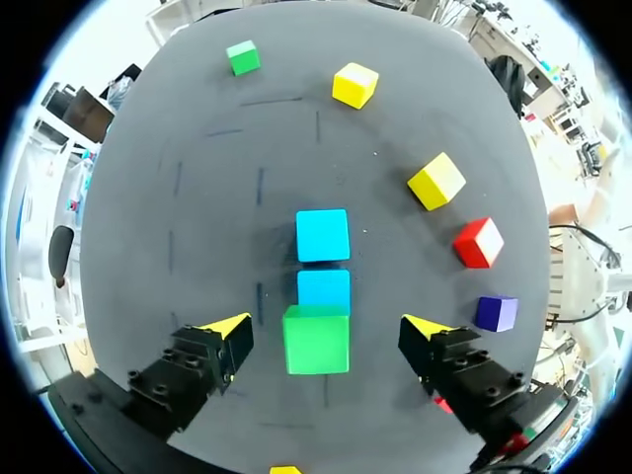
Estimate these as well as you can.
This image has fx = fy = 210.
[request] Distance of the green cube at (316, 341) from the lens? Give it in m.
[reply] Relative to the camera, the green cube at (316, 341) sits at a depth of 0.086 metres.
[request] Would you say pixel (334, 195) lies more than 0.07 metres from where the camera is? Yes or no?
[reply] Yes
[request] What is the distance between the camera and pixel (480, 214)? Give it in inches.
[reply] In camera coordinates, pixel (480, 214) has a depth of 6.3 inches.
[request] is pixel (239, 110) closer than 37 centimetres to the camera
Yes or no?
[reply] Yes
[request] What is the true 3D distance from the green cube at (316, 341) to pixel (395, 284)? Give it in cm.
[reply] The real-world distance between the green cube at (316, 341) and pixel (395, 284) is approximately 8.6 centimetres.
